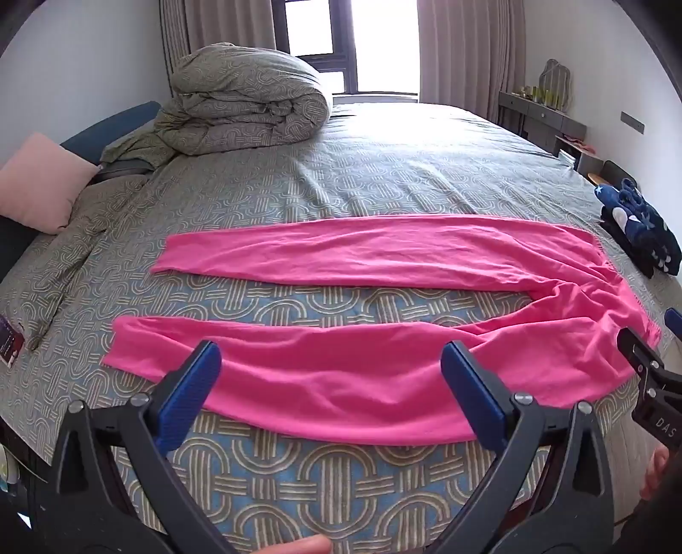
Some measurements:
**Question:** Depth order question: does the spot at pixel 282,68 come after the spot at pixel 415,190 going away from the camera? Return a boolean.
**Answer:** true

**Question:** What's the depth to the spot at pixel 382,106?
**Answer:** Roughly 1138 mm from the viewpoint.

**Question:** What's the camera depth reading for the spot at pixel 163,188?
**Answer:** 737 mm, roughly.

**Question:** Between the spot at pixel 338,74 and the spot at pixel 486,139, which is nearer the lens?
**Answer:** That would be the spot at pixel 486,139.

**Question:** Guess how far the spot at pixel 303,109 is from the lens.
**Answer:** Close to 705 mm.

